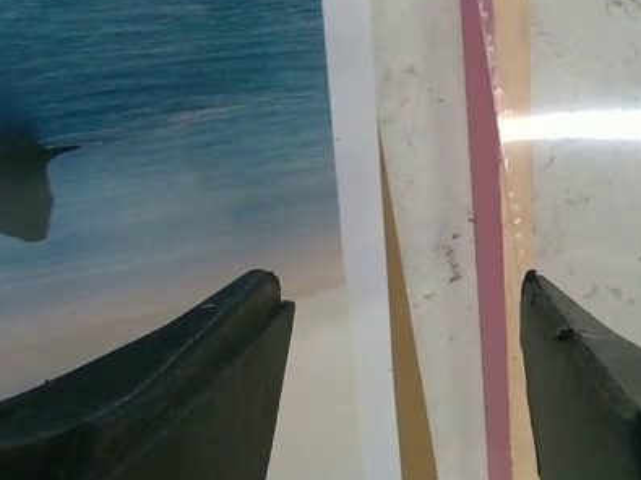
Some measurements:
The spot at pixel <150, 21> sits 210 millimetres from the camera.
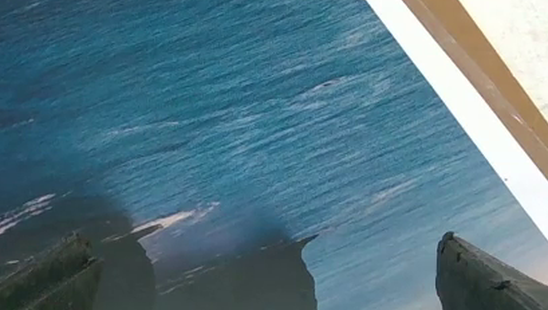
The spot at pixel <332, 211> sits 227 millimetres from the camera.
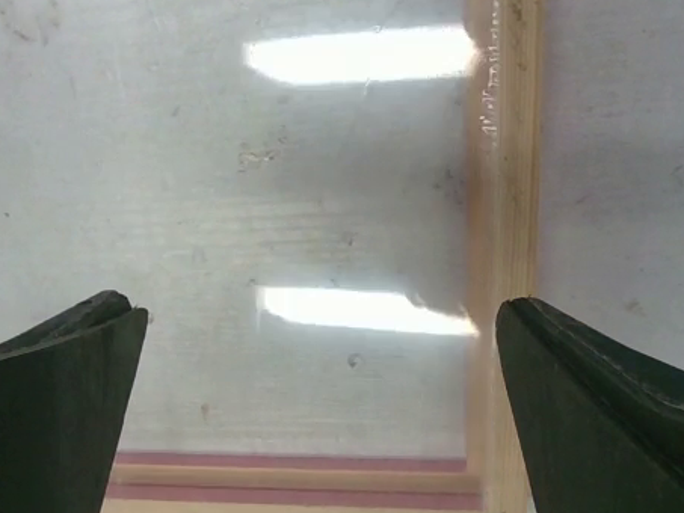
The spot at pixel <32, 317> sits 247 millimetres from the camera.
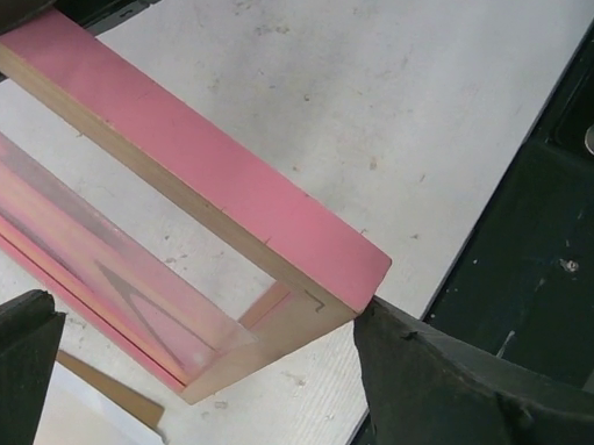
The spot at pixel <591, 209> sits 450 millimetres from the camera.
